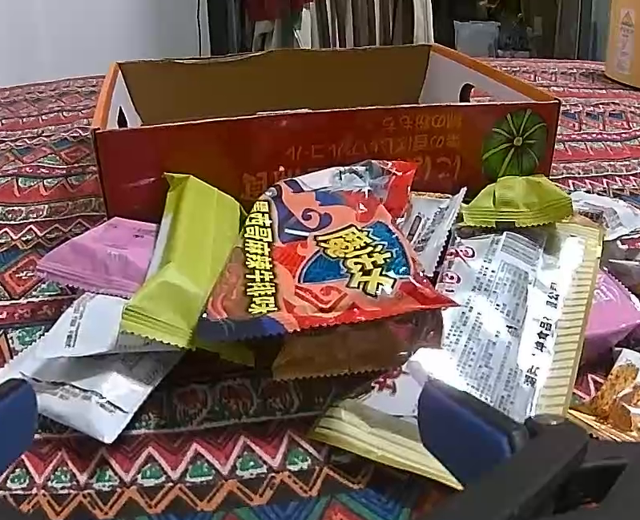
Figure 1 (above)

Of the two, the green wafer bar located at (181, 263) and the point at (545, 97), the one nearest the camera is the green wafer bar located at (181, 263).
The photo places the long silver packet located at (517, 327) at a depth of 9.7 inches.
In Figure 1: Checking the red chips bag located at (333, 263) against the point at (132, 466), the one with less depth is the point at (132, 466).
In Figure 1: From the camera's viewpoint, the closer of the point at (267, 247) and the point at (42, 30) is the point at (267, 247).
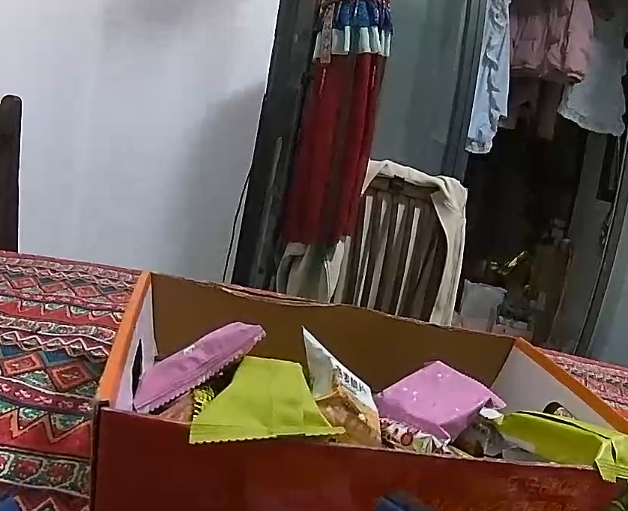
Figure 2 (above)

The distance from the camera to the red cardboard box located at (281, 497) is 8.2 inches.
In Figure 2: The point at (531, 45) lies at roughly 111.0 inches from the camera.
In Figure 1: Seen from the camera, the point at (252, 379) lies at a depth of 10.1 inches.
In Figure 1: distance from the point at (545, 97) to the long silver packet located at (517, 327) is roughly 9.5 inches
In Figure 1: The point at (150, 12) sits 73.7 inches from the camera.
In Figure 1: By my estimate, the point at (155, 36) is 75.5 inches from the camera.
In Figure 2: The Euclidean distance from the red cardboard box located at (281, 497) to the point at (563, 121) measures 155.2 inches.
